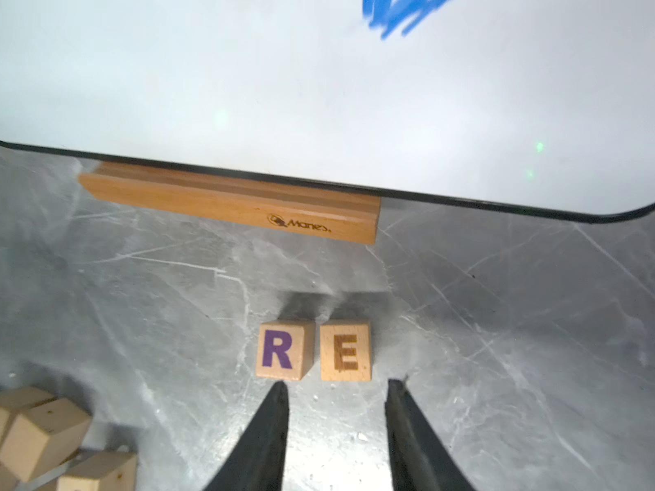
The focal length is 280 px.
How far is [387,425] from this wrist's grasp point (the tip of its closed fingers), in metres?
0.022

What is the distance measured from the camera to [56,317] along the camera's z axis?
0.231 m

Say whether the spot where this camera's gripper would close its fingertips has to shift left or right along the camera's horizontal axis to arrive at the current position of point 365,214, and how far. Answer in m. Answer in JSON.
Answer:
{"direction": "right", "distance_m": 0.019}

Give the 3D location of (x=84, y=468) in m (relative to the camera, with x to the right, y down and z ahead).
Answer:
(-0.161, 0.137, 0.185)

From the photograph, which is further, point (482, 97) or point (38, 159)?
point (38, 159)

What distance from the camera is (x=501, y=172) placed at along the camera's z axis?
12.3 centimetres

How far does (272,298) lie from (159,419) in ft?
0.383

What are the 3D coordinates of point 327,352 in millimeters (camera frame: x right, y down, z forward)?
(0, 58, 164)

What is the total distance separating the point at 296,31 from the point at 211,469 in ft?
0.806

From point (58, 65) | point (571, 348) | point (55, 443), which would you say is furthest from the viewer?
point (55, 443)

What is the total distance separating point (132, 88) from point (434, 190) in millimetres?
149

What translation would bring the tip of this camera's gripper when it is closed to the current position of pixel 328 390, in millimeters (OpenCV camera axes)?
(1, 43, 92)

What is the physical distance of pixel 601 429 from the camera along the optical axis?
0.161 metres

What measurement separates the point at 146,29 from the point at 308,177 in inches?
3.41

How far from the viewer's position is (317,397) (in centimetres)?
18.9

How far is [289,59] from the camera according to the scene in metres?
0.106

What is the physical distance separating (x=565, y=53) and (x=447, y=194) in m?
0.065

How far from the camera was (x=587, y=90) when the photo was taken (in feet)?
0.301

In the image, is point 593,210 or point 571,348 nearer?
point 593,210

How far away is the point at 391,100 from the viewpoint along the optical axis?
109 mm

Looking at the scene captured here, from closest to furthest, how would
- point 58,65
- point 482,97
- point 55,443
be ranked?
point 482,97 < point 58,65 < point 55,443

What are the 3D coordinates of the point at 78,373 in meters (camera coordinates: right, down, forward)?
(-0.197, 0.094, 0.220)

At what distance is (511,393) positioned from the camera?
0.561 ft

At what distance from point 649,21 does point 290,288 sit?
0.194 meters

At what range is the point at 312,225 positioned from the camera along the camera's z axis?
0.495 feet

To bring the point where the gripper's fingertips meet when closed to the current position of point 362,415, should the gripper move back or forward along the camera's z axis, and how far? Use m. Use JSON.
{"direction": "forward", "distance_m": 0.086}

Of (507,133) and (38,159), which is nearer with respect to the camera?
(507,133)
